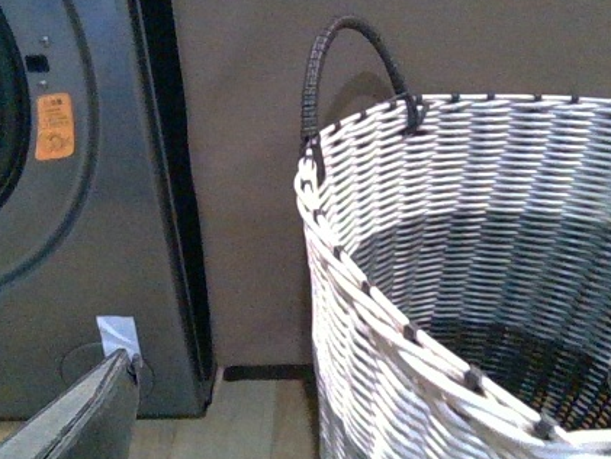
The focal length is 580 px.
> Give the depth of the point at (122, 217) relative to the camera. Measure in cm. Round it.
Estimated at 48 centimetres.
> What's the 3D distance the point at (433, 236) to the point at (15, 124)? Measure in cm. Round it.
Somewhere around 34 centimetres.
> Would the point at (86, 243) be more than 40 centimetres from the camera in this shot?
Yes.
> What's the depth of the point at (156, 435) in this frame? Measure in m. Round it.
Depth: 0.69 metres.
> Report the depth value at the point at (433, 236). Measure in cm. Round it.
Roughly 46 centimetres from the viewpoint.
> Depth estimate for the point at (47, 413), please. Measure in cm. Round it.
8 centimetres from the camera.
